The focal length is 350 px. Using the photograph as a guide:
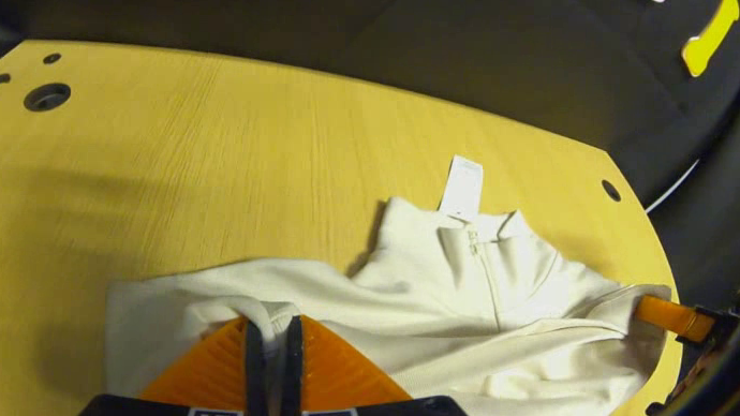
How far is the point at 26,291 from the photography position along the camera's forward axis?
131 mm

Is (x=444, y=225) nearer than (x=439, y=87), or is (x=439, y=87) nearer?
(x=444, y=225)

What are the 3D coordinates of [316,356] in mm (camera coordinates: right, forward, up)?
(-15, 113, -61)

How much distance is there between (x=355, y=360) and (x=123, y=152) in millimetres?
253

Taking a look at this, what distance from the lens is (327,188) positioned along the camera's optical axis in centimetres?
28.7

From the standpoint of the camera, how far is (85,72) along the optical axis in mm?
252

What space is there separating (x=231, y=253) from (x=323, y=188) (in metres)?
0.102

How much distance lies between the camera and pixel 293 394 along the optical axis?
8.8 centimetres

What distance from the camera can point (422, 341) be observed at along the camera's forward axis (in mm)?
216

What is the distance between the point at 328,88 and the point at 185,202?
23.8 cm

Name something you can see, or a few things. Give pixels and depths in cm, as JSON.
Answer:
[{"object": "garment", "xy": [513, 333], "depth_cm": 24.9}, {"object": "table", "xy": [191, 139], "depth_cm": 26.2}]

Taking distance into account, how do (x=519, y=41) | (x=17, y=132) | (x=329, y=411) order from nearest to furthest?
(x=329, y=411)
(x=17, y=132)
(x=519, y=41)

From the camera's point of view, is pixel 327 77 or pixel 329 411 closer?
pixel 329 411

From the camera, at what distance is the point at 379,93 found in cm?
41.1

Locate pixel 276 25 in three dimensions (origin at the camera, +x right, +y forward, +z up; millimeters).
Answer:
(-89, 307, 221)

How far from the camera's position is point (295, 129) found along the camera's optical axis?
31.7cm

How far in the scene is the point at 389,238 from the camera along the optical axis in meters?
0.265

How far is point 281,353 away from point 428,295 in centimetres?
14.5
